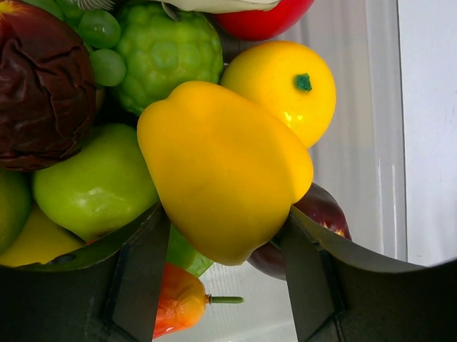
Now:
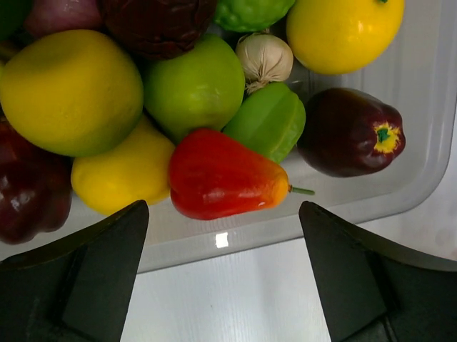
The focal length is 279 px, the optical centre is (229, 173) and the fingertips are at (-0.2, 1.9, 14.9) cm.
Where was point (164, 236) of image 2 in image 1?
out of view
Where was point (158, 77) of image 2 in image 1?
[45, 182]
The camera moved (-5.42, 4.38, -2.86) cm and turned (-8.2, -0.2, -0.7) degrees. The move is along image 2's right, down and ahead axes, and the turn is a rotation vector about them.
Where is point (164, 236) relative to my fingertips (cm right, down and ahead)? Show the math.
Same point in image 1: out of view, so can't triangulate
Estimated depth ~ 18.7 cm
Right of the camera = (x - centre x) * depth / focal length = (164 - 229) * 18.7 / 279 = -4.4 cm
Down from the camera = (y - centre y) * depth / focal length = (236 - 173) * 18.7 / 279 = 4.2 cm
Offset = (right, down, depth) - fingertips = (-4.4, 4.2, 18.7) - (-0.2, 1.9, 14.9) = (-4.2, 2.3, 3.8) cm
Would closing now pinch that exact spot? no
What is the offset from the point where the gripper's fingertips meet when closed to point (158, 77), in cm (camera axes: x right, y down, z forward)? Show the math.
Same point in image 1: (45, 182)
Lens distortion: small
Corrected for the turn = (45, 182) rotated by (8.2, 0.2, 0.7) degrees = (45, 140)
Parallax in x = 45 - 158 = -113 px
Pixels from centre = 45 - 229 = -184 px
Depth = (focal length * move right - pixels from centre * move ahead) / parallax = (279 * (-5.42) - (-184) * (-2.86)) / (-113) = (-1512.18 - 526.24) / (-113) = -2038.42 / (-113) = 18.0 cm
Right of the camera = (x - centre x) * depth / focal length = (158 - 229) * 18.0 / 279 = -4.6 cm
Down from the camera = (y - centre y) * depth / focal length = (77 - 173) * 18.0 / 279 = -6.2 cm
Offset = (right, down, depth) - fingertips = (-4.6, -6.2, 18.0) - (-0.2, 1.9, 14.9) = (-4.4, -8.1, 3.1) cm
Would closing now pinch that exact spot? no
